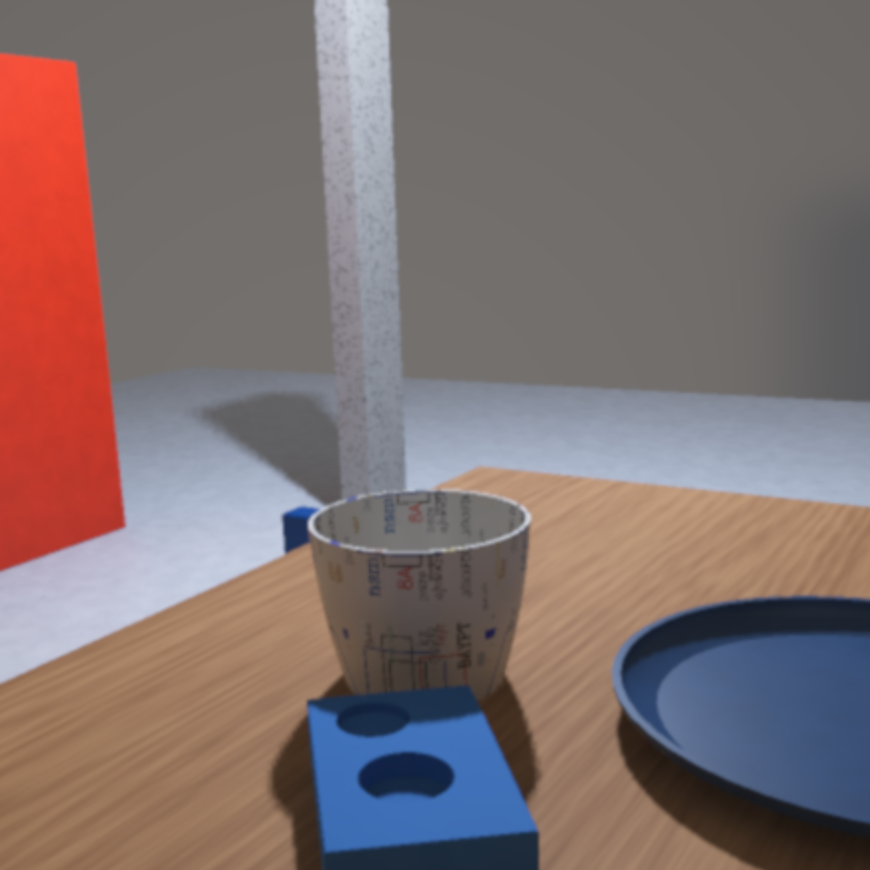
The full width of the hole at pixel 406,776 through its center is 3 cm.
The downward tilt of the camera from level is 12 deg.
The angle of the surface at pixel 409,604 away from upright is 7 deg.
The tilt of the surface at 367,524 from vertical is 5 deg.
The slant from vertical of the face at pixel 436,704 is 90 deg.
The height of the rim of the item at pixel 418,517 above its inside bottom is 6 cm.
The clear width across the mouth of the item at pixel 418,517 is 9 cm.
